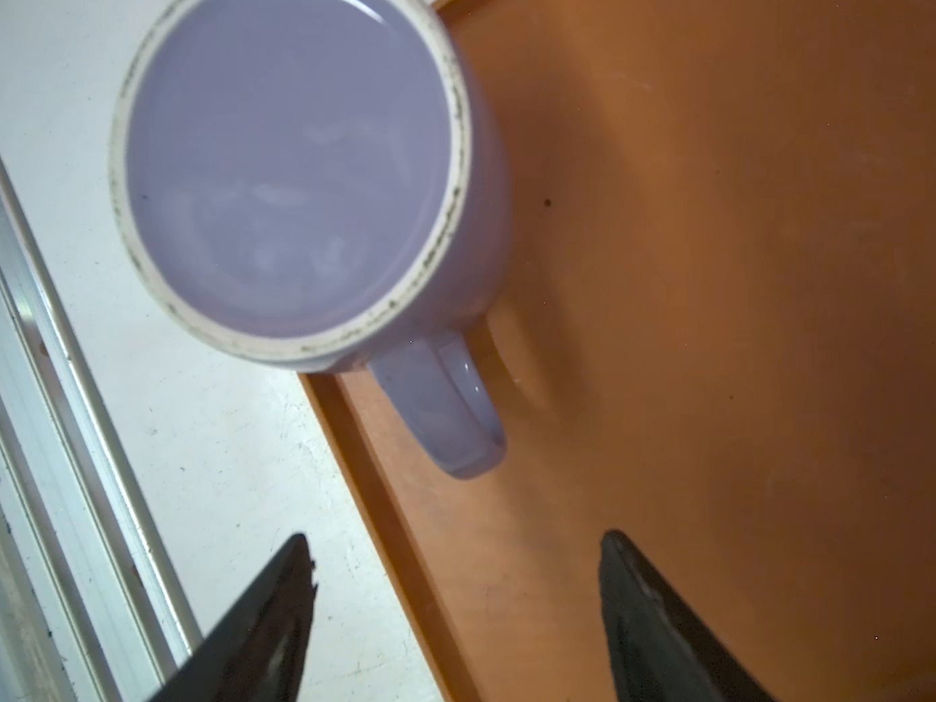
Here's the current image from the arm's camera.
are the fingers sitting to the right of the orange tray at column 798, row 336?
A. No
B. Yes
A. No
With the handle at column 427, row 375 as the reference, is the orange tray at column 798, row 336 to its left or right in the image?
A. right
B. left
A. right
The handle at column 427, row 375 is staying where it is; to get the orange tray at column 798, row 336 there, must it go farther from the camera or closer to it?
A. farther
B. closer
B. closer
